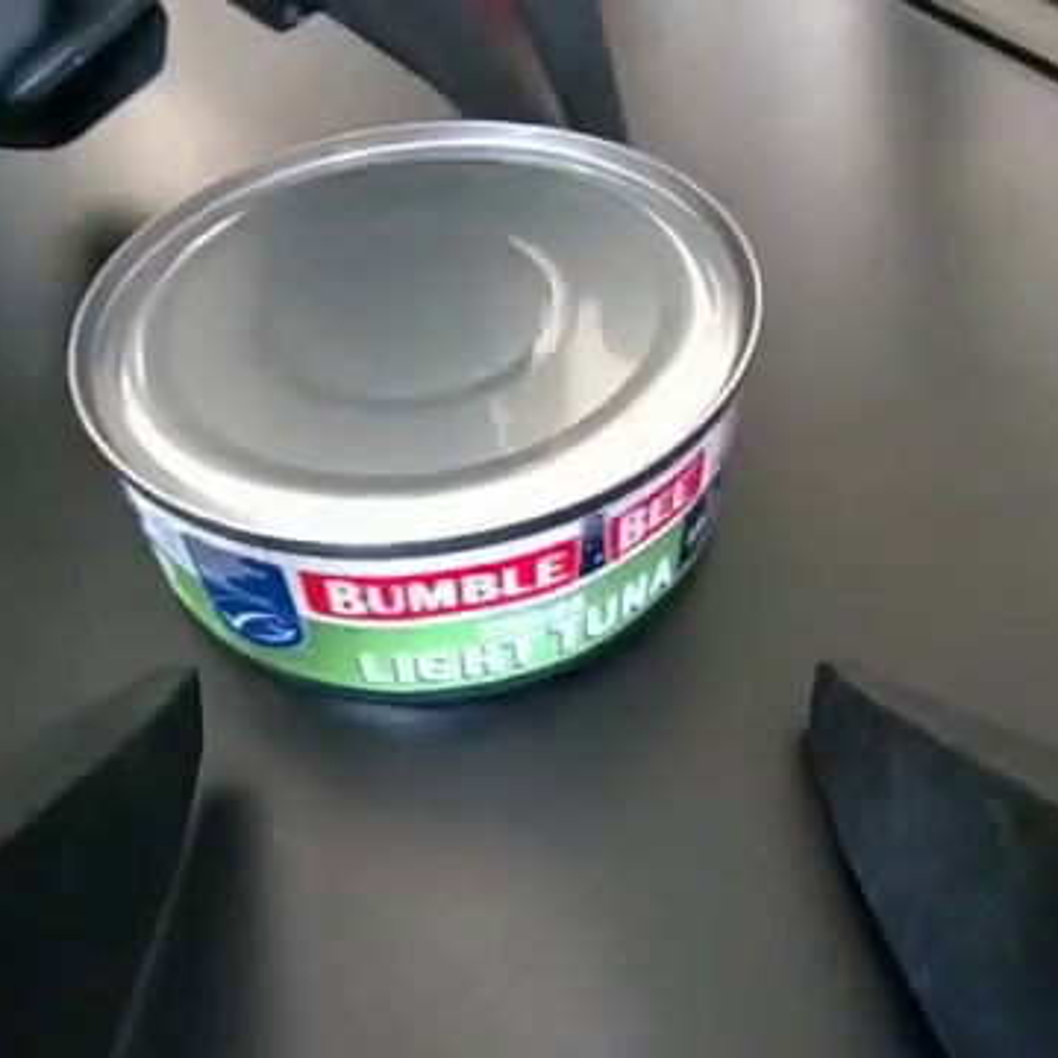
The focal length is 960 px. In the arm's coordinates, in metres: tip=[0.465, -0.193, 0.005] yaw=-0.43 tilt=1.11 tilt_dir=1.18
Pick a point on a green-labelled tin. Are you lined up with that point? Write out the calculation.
Green-labelled tin: at (421, 412)
Spot straight below the gripper: (510, 704)
Offset right in the image ≈ -0.008 m
Offset up in the image ≈ 0.020 m
Image right, in the arm's axes = (cos(yaw), sin(yaw)) = (cos(-0.43), sin(-0.43)) = (0.909, -0.417)
Image up, in the arm's axes = (-sin(yaw), cos(yaw)) = (0.417, 0.909)
Move = offset right × image right + offset up × image up = -0.008 × (0.909, -0.417) + 0.020 × (0.417, 0.909) = (0.001, 0.022) m
New position = tip + move = (0.465, -0.193) + (0.001, 0.022) = (0.466, -0.171) m
Distance to move = √(0.001² + 0.022²) = 0.022 m
Lined up (within 0.02 m)? 0.022 ≥ 0.02, so no
